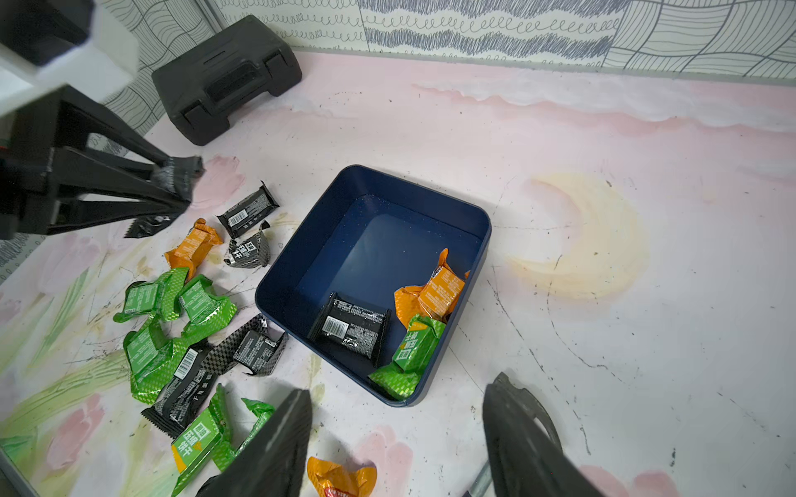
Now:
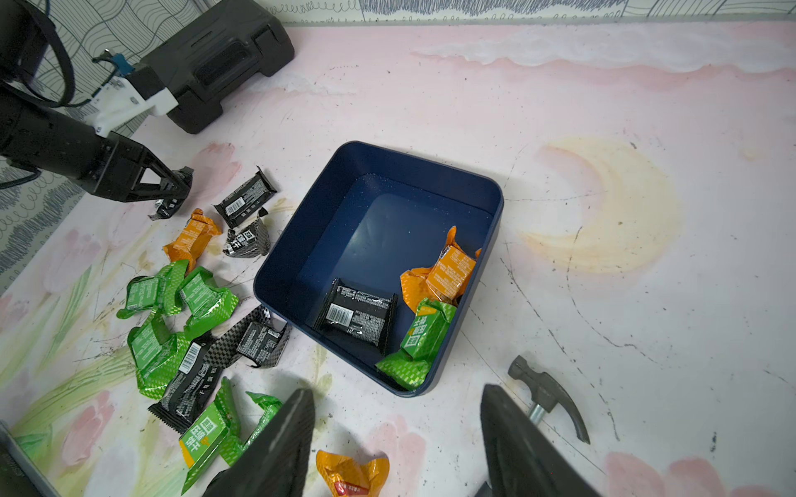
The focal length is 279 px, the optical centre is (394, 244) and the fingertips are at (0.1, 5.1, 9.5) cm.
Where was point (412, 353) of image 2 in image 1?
[403, 366]
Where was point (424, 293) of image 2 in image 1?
[416, 309]
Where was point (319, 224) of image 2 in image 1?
[319, 239]
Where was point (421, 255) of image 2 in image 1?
[414, 274]
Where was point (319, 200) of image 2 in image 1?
[320, 217]
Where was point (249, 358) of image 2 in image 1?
[245, 366]
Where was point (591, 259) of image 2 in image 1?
[569, 285]
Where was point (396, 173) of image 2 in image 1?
[393, 196]
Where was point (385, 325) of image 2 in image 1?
[378, 339]
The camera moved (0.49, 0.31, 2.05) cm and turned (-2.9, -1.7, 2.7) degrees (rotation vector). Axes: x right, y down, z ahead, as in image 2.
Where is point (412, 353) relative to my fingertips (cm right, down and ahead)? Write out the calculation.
Match in image 1: (403, 366)
Lens distortion: small
With the camera's turn undone = (403, 366) rotated by (2.9, 1.7, -2.7) degrees = (416, 349)
Disparity in x = 416 - 412 = 4 px, too small to triangulate
Estimated depth: about 22.3 cm
Right of the camera: about 1.5 cm
Down from the camera: about 8.2 cm
From the fingertips = (right, down, depth) - fingertips = (1.5, 8.2, 22.3) - (0.1, 5.1, 9.5) = (1.4, 3.1, 12.8) cm
Between the fingers? no
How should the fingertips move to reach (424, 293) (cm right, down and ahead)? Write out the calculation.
Match in image 1: (416, 309)
Lens distortion: small
With the camera's turn undone = (416, 309) rotated by (2.9, 1.7, -2.7) degrees = (427, 293)
Disparity in x = 427 - 424 = 3 px, too small to triangulate
Estimated depth: about 26.9 cm
Right of the camera: about 2.9 cm
Down from the camera: about 4.4 cm
From the fingertips = (right, down, depth) - fingertips = (2.9, 4.4, 26.9) - (0.1, 5.1, 9.5) = (2.8, -0.7, 17.4) cm
Between the fingers? no
